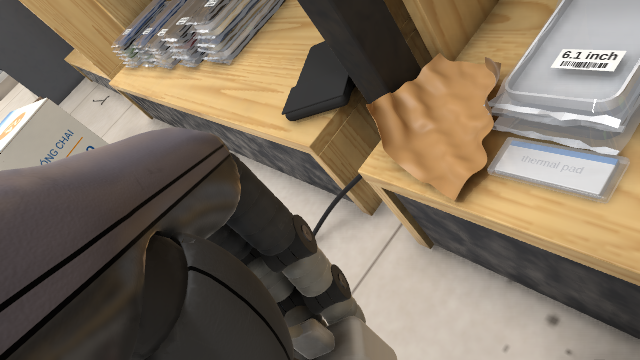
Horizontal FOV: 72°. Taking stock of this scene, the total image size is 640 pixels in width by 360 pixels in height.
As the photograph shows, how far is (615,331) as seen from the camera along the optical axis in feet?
1.125

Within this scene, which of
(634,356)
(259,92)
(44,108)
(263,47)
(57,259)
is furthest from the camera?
(44,108)

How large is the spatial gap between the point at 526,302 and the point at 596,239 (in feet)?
0.519

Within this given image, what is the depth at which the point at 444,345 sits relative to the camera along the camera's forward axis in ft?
1.346

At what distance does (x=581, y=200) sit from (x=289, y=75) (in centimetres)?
41.2

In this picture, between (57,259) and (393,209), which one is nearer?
(57,259)

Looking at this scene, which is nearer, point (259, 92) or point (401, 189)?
point (401, 189)

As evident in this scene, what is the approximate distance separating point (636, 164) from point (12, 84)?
434.8 cm

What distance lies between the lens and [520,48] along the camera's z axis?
0.384 m

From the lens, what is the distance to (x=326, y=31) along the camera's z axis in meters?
0.400

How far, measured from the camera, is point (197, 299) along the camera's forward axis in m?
0.074

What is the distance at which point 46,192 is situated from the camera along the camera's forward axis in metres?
0.061

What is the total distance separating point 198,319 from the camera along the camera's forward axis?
0.241ft

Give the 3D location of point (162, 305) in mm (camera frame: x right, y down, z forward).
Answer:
(-26, 20, 71)

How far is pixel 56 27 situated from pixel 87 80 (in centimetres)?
104.4

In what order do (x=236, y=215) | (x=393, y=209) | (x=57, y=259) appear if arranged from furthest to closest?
(x=393, y=209)
(x=236, y=215)
(x=57, y=259)

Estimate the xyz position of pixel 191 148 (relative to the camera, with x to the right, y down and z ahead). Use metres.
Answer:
(-0.031, -0.007, 0.105)

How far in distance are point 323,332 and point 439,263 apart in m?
0.339

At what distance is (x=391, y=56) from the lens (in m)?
0.409

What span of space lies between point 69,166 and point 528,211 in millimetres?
280

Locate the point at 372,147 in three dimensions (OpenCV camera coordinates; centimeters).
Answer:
(6.3, -3.9, 52.8)

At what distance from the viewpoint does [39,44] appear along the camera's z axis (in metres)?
2.015

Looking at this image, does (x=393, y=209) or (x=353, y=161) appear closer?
(x=393, y=209)
